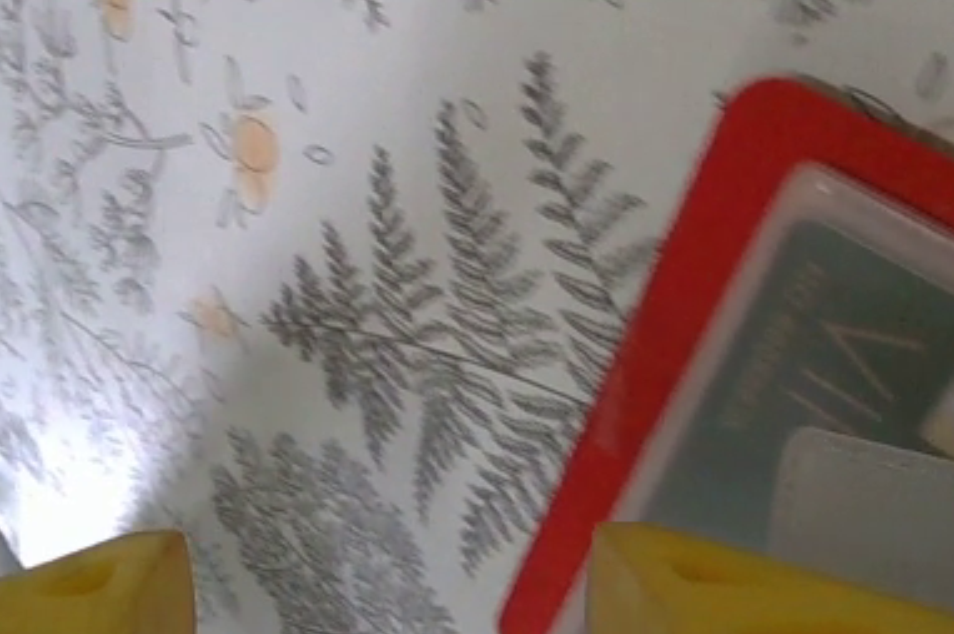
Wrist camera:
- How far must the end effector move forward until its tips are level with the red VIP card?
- 2.3 cm.
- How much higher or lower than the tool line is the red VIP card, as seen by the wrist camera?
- Up by 1.9 cm.
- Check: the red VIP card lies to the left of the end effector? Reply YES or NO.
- NO.
